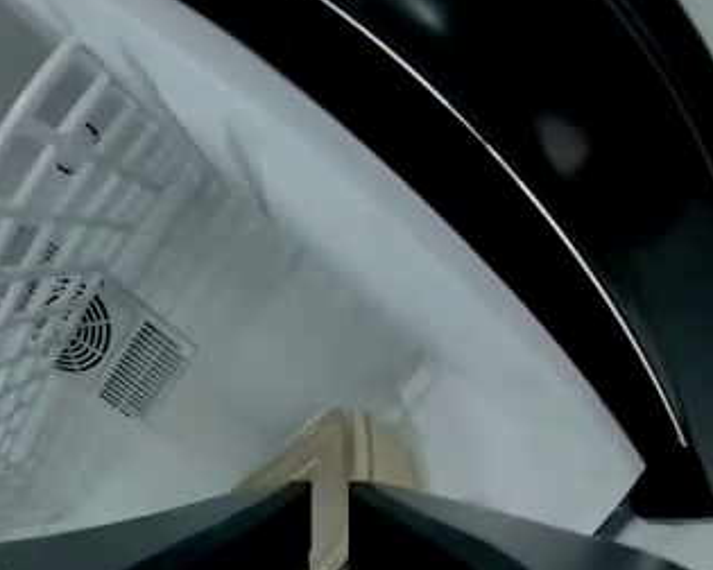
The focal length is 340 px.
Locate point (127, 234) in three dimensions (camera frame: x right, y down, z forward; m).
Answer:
(-0.175, -0.043, 0.232)

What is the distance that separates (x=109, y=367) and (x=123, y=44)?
266 millimetres

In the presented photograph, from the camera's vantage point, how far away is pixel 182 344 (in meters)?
0.260

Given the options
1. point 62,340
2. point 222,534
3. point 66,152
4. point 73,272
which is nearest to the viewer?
point 222,534

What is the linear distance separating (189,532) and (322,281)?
22.7 cm

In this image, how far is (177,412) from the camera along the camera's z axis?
26.2cm

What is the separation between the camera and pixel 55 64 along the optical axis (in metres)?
0.082

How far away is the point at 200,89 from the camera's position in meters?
0.078

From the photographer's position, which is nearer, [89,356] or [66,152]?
[66,152]

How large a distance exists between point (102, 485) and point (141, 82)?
0.351 meters

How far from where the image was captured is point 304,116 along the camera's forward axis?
0.066 m

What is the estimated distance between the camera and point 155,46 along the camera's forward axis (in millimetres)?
67

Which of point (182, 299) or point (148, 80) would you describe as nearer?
point (148, 80)

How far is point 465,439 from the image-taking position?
0.185 metres

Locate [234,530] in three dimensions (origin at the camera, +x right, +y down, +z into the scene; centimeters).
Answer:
(-2.7, 5.4, 6.2)

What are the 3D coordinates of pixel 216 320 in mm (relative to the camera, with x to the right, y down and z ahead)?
(-114, 28, 264)

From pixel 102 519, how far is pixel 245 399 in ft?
0.709

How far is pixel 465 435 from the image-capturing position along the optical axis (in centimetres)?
18.7

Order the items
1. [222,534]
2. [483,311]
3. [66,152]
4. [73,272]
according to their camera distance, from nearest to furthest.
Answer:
[222,534], [483,311], [66,152], [73,272]

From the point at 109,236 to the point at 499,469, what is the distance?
0.282 m

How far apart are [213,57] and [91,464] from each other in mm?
364

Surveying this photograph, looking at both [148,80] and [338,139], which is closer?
[338,139]

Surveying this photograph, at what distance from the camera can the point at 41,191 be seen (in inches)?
8.79
